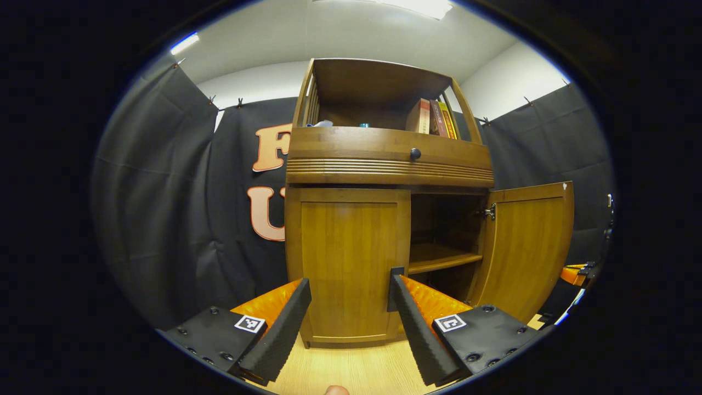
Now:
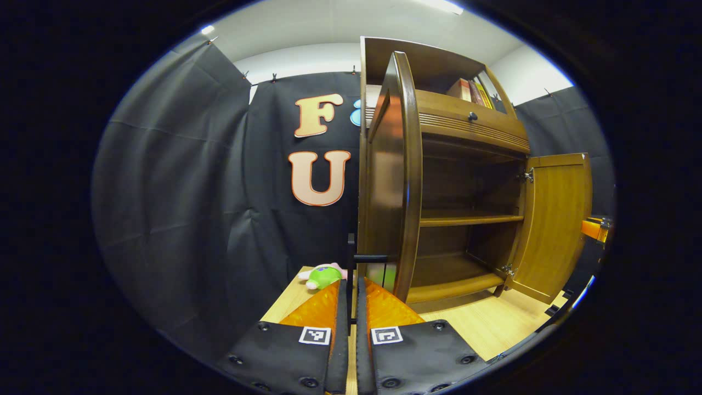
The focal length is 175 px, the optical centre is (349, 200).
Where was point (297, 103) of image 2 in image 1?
[257, 133]
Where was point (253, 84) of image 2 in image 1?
[220, 109]
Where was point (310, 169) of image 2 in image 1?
[267, 204]
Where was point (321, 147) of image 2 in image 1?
[277, 182]
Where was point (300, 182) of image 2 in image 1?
[258, 217]
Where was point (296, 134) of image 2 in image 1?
[254, 168]
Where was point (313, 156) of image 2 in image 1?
[270, 191]
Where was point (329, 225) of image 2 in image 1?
hidden
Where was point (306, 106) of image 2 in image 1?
[265, 136]
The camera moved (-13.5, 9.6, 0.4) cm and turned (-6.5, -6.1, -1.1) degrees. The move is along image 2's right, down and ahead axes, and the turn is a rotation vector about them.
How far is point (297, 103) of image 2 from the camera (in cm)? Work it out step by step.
Match in image 1: (257, 133)
Lens distortion: too large to triangulate
Depth ≈ 89.8 cm
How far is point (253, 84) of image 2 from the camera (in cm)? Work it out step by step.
Match in image 1: (220, 109)
Lens distortion: too large to triangulate
Depth ≈ 88.7 cm
